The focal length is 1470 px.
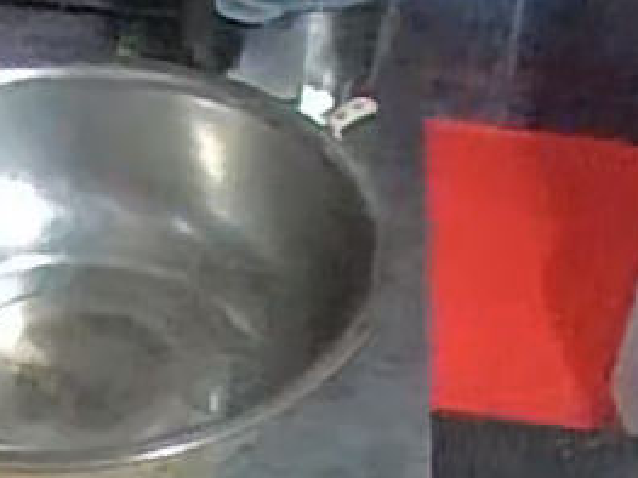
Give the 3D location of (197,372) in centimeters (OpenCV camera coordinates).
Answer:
(-7.9, 8.6, 96.2)

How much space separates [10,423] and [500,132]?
6.345 ft

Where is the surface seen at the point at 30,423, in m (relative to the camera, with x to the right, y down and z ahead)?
(-0.175, 0.112, 0.890)

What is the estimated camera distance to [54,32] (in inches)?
49.62

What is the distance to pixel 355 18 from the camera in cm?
105.4

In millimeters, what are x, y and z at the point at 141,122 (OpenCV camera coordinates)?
(-119, -78, 978)

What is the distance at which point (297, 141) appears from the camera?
0.969 m

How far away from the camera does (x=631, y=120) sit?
2.825 metres

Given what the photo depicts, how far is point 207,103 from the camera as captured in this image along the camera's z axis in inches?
38.39

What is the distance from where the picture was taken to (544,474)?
189.5 centimetres

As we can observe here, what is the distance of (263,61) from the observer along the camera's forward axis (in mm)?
1060

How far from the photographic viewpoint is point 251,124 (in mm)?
971

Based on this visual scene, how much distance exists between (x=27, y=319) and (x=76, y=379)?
59 millimetres

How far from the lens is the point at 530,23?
264.6 centimetres
